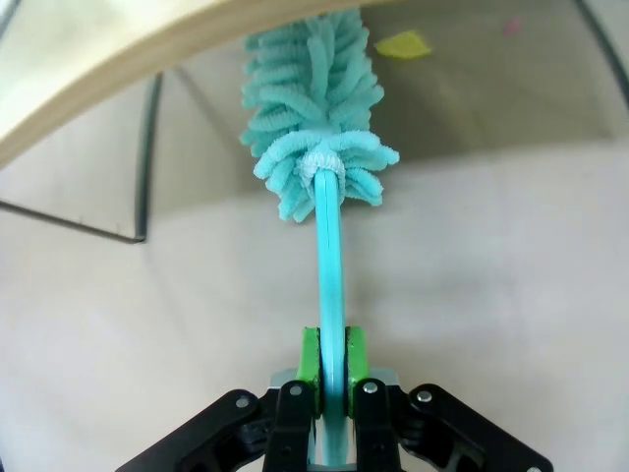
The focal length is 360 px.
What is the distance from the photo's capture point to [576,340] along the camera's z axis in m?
0.167

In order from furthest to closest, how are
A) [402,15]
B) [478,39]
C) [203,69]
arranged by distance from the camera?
[203,69], [402,15], [478,39]

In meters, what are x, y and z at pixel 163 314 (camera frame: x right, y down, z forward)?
(-0.114, 0.053, 0.252)

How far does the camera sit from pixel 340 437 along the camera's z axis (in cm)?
12.3

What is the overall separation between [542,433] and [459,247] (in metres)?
0.131

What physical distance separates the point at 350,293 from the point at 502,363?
103 millimetres

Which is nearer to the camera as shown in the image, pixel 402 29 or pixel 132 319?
pixel 402 29

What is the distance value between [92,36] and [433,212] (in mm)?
196

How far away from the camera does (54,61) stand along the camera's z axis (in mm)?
97

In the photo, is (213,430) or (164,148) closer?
(213,430)

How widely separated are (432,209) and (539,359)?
0.113 meters

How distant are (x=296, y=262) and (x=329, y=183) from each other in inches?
3.60

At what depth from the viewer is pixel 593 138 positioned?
17.8 centimetres

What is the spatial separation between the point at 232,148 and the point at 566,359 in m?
0.271

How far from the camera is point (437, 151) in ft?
0.691

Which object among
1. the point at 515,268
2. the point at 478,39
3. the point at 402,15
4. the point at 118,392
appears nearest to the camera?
the point at 515,268

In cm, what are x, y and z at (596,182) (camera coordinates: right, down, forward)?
(18.4, -4.0, 17.5)

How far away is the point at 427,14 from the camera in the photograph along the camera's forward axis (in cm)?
22.7

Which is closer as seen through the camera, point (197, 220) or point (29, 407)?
point (197, 220)

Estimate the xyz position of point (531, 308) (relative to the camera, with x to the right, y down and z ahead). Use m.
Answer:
(0.129, 0.038, 0.180)

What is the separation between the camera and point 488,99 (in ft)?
0.670

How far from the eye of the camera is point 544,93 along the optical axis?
7.57 inches

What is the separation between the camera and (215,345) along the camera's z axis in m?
0.235
